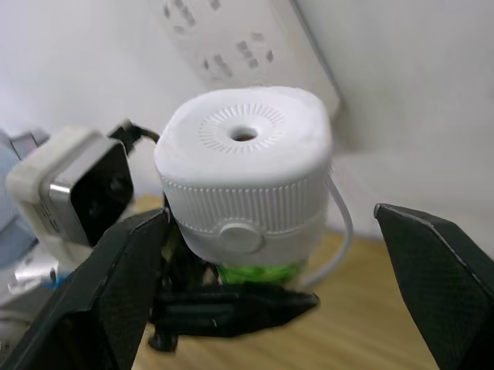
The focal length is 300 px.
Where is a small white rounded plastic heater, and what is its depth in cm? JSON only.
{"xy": [242, 156], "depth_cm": 8.7}
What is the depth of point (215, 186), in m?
0.084
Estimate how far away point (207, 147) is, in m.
0.092
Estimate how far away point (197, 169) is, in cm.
8.6
